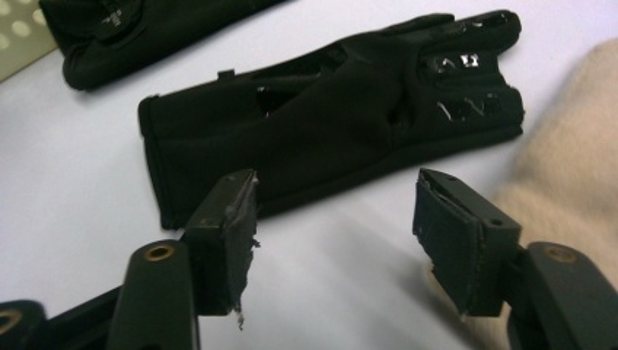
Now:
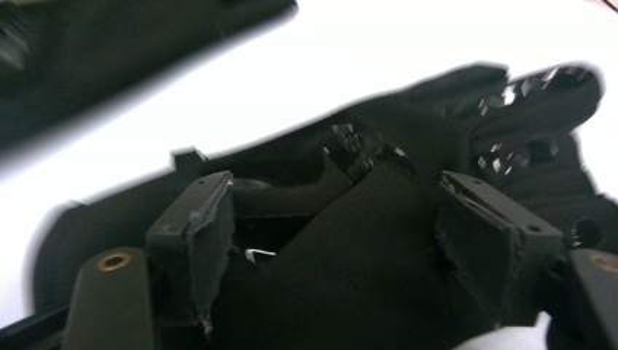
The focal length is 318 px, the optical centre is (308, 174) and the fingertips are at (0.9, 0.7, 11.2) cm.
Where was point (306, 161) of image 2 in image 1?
[308, 67]
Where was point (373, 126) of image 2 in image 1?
[355, 49]
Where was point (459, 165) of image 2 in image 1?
[412, 67]
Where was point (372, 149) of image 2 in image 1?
[352, 60]
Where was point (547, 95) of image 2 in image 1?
[479, 29]
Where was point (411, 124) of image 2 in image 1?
[380, 44]
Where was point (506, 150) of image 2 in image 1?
[443, 59]
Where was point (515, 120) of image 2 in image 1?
[453, 43]
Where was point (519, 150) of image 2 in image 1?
[453, 60]
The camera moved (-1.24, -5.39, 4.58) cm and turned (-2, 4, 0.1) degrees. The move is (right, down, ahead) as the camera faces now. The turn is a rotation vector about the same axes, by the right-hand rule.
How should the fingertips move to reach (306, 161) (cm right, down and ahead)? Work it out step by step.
Match in image 1: (308, 67)
Lens distortion: small
Without the rotation = (308, 67) rotated by (2, -4, -0.1) degrees = (285, 54)
Parallax in y = 54 - 161 = -107 px
Pixels from centre = 54 - 174 = -120 px
Depth = (focal length * move down - pixels from centre * move ahead) / parallax = (318 * (-5.39) - (-120) * 4.58) / (-107) = (-1714.02 - (-549.6)) / (-107) = -1164.42 / (-107) = 10.9 cm
Right of the camera = (x - centre x) * depth / focal length = (306 - 308) * 10.9 / 318 = -0.1 cm
Down from the camera = (y - centre y) * depth / focal length = (161 - 174) * 10.9 / 318 = -0.4 cm
From the fingertips = (right, down, depth) - fingertips = (-0.1, -0.4, 10.9) - (0.9, 0.7, 11.2) = (-1.0, -1.1, -0.3) cm
Is that point where the fingertips would close? maybe
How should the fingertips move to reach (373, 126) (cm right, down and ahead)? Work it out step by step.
Match in image 1: (355, 49)
Lens distortion: small
Without the rotation = (355, 49) rotated by (2, -4, -0.1) degrees = (333, 37)
Parallax in y = 37 - 126 = -89 px
Pixels from centre = 37 - 174 = -137 px
Depth = (focal length * move down - pixels from centre * move ahead) / parallax = (318 * (-5.39) - (-137) * 4.58) / (-89) = (-1714.02 - (-627.46)) / (-89) = -1086.56 / (-89) = 12.2 cm
Right of the camera = (x - centre x) * depth / focal length = (373 - 308) * 12.2 / 318 = 2.5 cm
Down from the camera = (y - centre y) * depth / focal length = (126 - 174) * 12.2 / 318 = -1.8 cm
From the fingertips = (right, down, depth) - fingertips = (2.5, -1.8, 12.2) - (0.9, 0.7, 11.2) = (1.6, -2.5, 1.0) cm
Is that point where the fingertips would close? no
